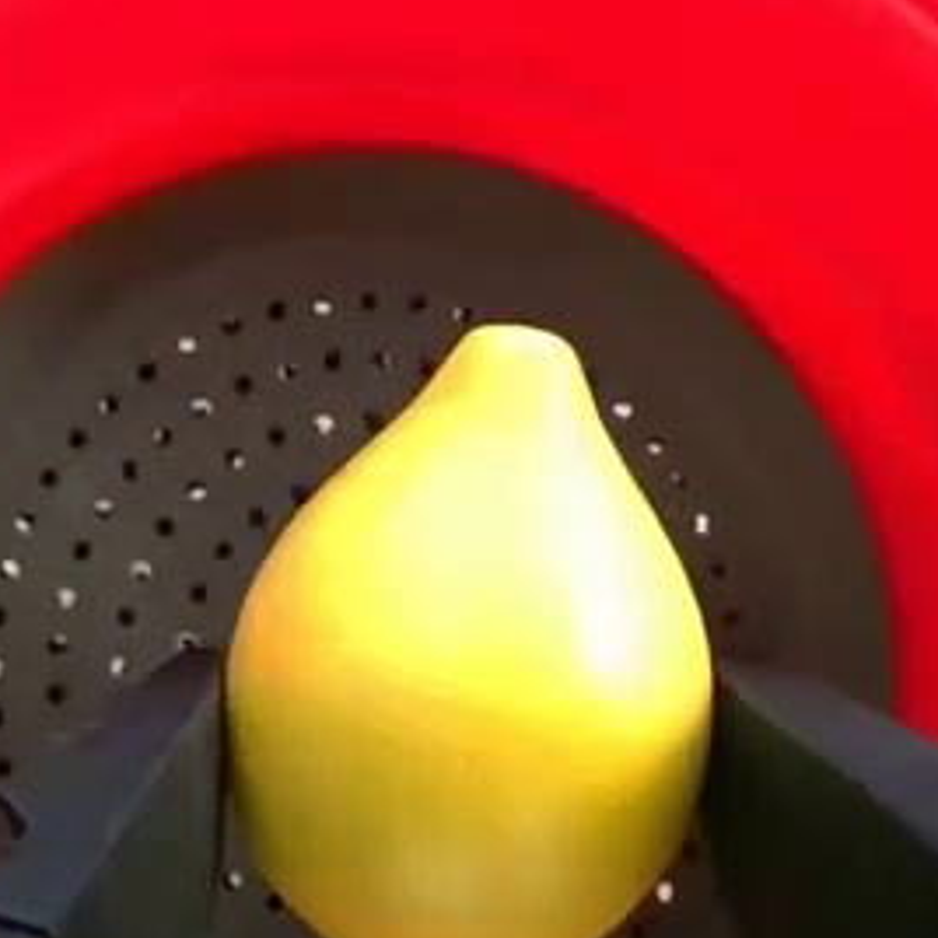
- I'm about to grab the lemon. How wide is it? Answer in mm.
- 46 mm
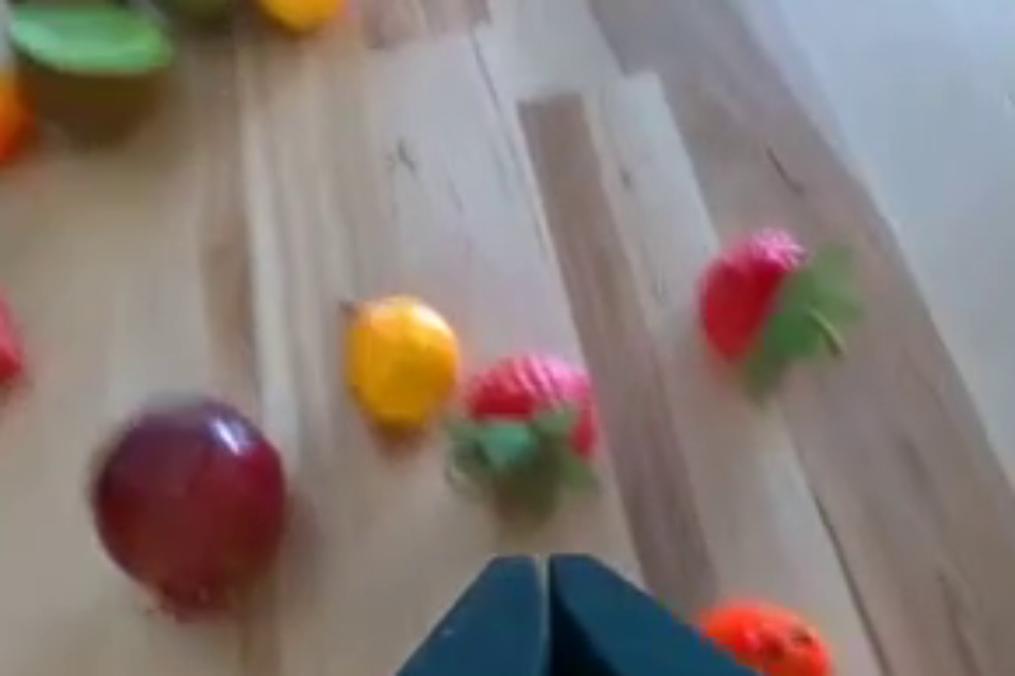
- I'm about to grab one of the loose fruits. How wide is it? Answer in mm.
- 47 mm
